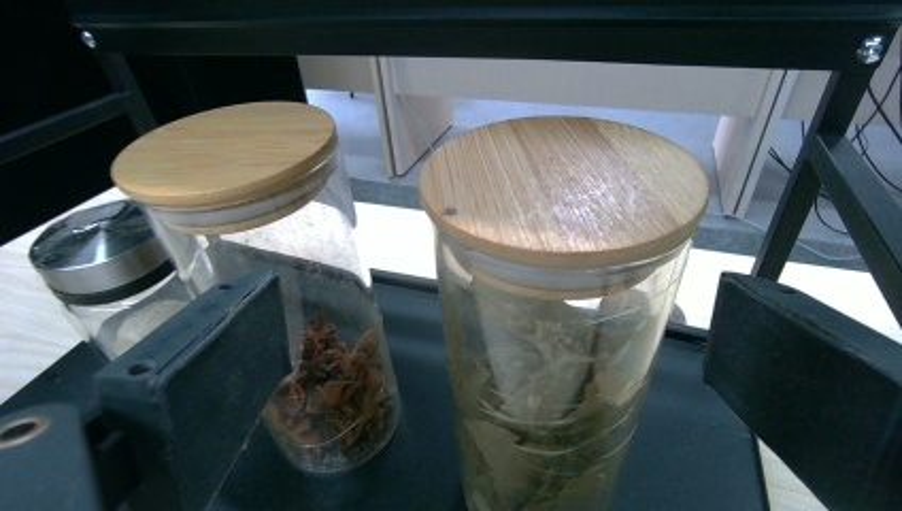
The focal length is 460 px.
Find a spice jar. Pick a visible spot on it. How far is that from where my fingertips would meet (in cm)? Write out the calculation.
Where the fingertips would meet: pixel (487, 282), depth ≈ 11.2 cm
Spice jar: pixel (232, 175), depth ≈ 12.8 cm
Ahead = object depth - fingertip depth = 12.8 - 11.2 = 1.6 cm
Right of the fingertips ≈ -6.9 cm
Down from the fingertips ≈ -2.9 cm
Total distance = √(ahead² + right² + down²) = √(1.6² + (-6.9)² + (-2.9)²) = 7.7 cm
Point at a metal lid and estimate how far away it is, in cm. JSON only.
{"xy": [98, 258], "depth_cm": 18.7}
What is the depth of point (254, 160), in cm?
13.5
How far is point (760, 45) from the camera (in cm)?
17.2
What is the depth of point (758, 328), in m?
0.08
